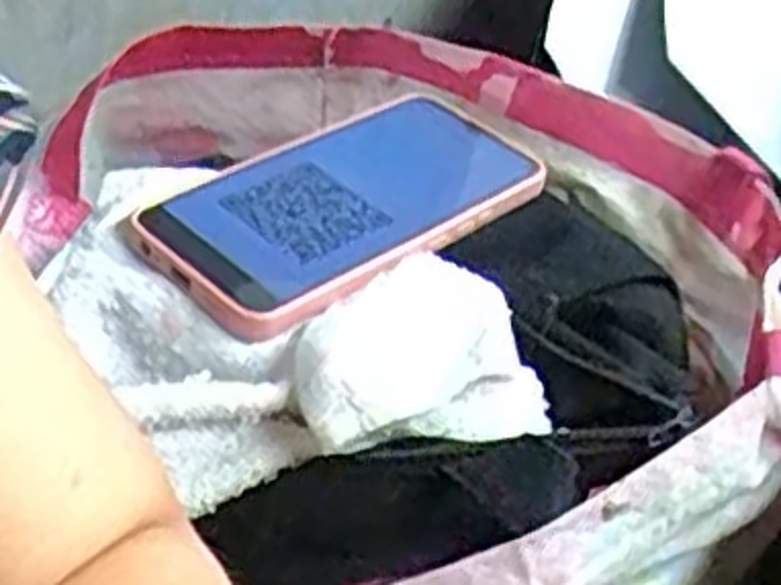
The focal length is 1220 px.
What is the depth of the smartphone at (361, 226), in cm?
48.5
